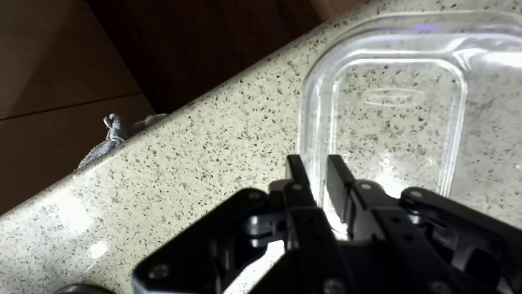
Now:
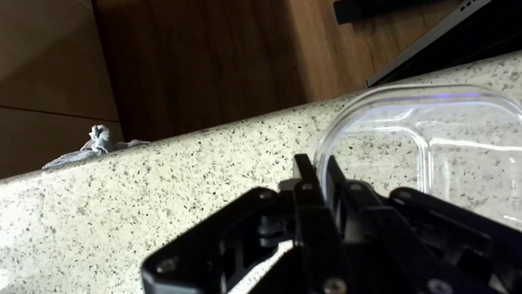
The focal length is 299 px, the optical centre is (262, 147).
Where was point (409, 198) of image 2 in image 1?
on the gripper
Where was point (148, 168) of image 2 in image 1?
[154, 152]
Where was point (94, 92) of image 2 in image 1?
[108, 71]
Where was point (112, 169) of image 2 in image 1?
[125, 160]
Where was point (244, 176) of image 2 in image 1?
[239, 138]
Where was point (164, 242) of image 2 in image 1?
[189, 211]
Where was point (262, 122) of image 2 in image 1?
[241, 81]
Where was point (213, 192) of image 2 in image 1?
[217, 159]
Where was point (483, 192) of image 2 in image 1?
[490, 93]
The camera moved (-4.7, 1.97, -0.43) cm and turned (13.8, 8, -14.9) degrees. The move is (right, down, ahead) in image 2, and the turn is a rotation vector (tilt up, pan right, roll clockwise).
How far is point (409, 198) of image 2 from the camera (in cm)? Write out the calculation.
In image 1: it moves with the camera, so can't triangulate
Depth ~ 11.8 cm
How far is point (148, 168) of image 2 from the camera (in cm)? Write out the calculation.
In image 1: (154, 152)
Lens distortion: small
Without the rotation = (154, 152) rotated by (-13.8, -8, 14.9) degrees = (94, 191)
Disparity in x = 94 - 148 = -54 px
Pixels from centre = 94 - 262 = -168 px
Depth = (focal length * move right - pixels from centre * move ahead) / disparity = (299 * (-4.7) - (-168) * (-0.43)) / (-54) = (-1405.3 - 72.24) / (-54) = -1477.54 / (-54) = 27.4 cm
